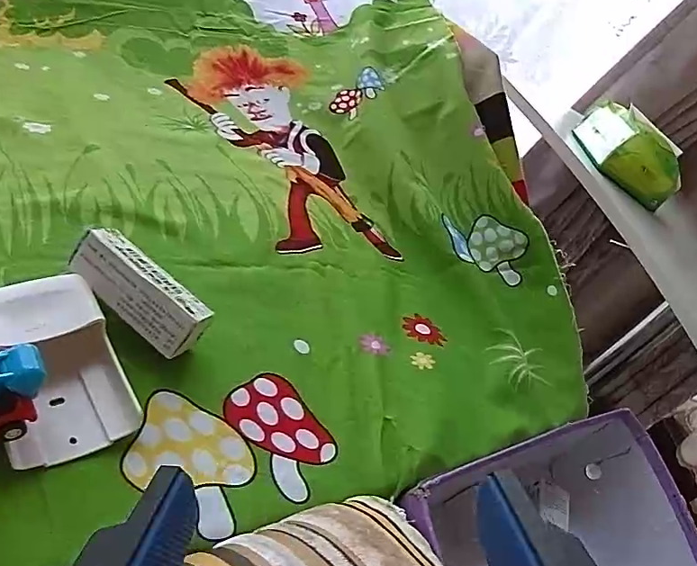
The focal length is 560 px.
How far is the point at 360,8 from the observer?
1.818ft

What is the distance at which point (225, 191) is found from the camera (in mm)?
387

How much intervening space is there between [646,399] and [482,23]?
1192 mm

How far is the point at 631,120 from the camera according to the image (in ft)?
2.02

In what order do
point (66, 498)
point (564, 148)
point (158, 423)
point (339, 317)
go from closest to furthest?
point (66, 498)
point (158, 423)
point (339, 317)
point (564, 148)

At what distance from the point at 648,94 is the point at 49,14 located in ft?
3.06

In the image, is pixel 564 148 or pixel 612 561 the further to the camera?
pixel 564 148

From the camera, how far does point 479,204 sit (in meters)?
0.49

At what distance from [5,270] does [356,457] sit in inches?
8.39

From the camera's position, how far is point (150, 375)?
0.844ft

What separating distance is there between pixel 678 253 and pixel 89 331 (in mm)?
687

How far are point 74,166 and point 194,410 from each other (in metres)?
0.18

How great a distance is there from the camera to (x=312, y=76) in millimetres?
529

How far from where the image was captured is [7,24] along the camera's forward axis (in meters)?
0.38

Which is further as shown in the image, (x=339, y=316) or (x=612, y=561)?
(x=612, y=561)

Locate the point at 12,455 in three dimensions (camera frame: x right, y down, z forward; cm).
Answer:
(-13.6, 6.8, 18.7)

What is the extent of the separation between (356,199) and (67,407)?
0.31 m

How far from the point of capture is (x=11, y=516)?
0.18 meters

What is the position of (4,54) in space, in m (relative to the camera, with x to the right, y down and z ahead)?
(-0.280, -0.196, 0.367)

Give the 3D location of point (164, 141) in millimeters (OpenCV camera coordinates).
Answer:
(-136, -107, 391)

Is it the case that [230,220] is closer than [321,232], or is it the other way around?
[230,220]

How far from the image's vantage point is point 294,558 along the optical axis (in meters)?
0.19

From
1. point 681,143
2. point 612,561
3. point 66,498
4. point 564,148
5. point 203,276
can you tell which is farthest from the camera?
point 681,143
